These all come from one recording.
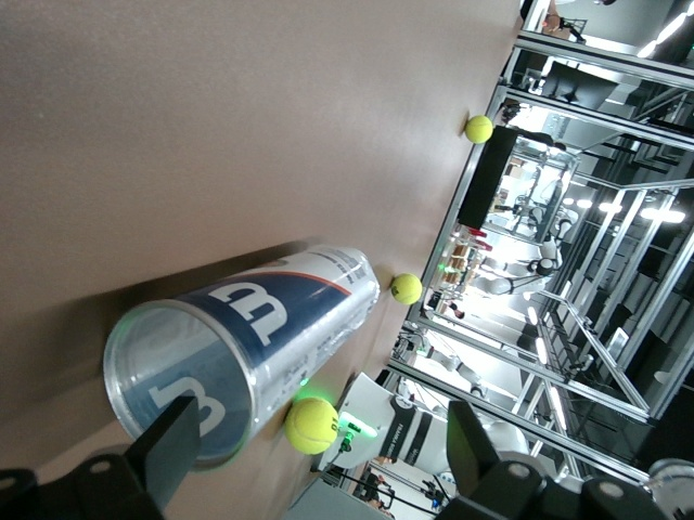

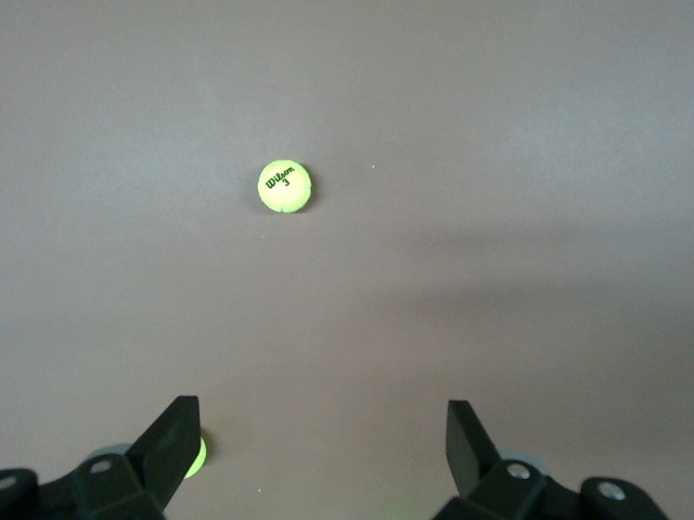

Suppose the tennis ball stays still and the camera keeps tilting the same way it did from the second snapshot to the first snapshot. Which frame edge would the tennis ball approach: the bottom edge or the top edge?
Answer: the bottom edge
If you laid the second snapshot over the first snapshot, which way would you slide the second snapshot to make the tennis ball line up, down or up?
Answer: down
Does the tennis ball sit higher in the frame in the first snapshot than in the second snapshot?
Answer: no
